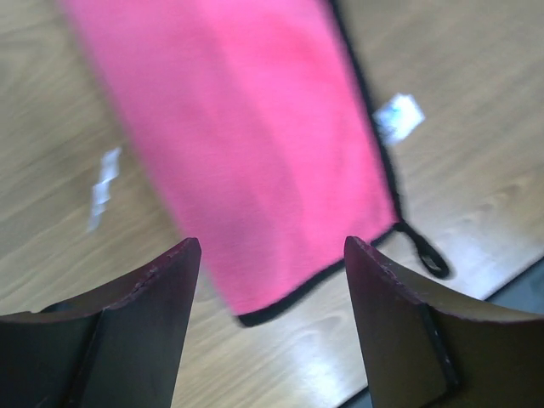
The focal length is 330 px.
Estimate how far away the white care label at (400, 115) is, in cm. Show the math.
Physical size ≈ 3.3 cm
Edge pixels: (380, 133), (416, 103)
Apparent size = √((416 - 380)² + (133 - 103)²) = 47 px
Distance from the camera = focal length · physical size / apparent size = 330 · 3.3 / 47 = 23.2 cm
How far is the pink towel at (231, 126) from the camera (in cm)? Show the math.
Physical size ≈ 14.3 cm
Edge pixels: (147, 169), (353, 66)
Apparent size = √((353 - 147)² + (169 - 66)²) = 230 px
Distance from the camera = focal length · physical size / apparent size = 330 · 14.3 / 230 = 20.5 cm
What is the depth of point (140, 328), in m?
0.084
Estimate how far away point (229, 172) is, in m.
0.202
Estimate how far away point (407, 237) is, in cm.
24.4
